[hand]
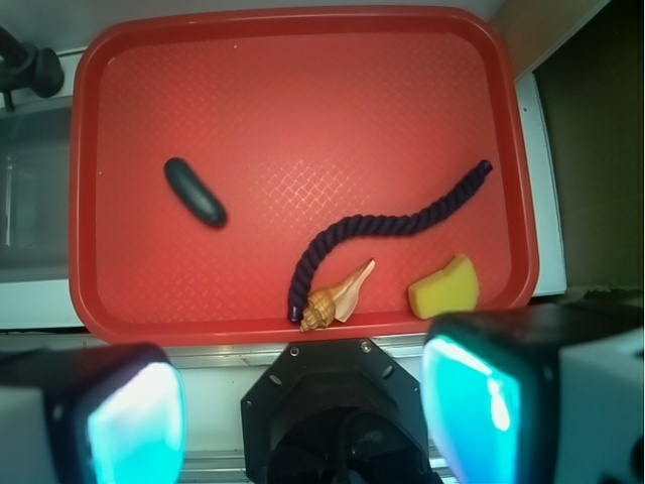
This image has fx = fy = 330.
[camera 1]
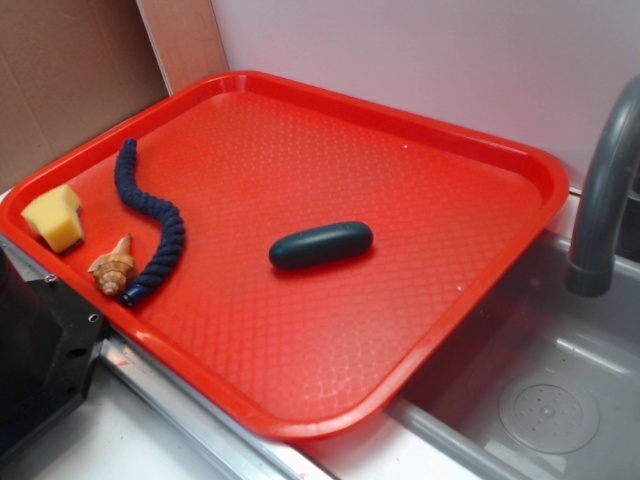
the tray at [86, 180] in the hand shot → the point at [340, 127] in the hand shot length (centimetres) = 23.6
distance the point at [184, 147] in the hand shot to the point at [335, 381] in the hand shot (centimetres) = 23.9
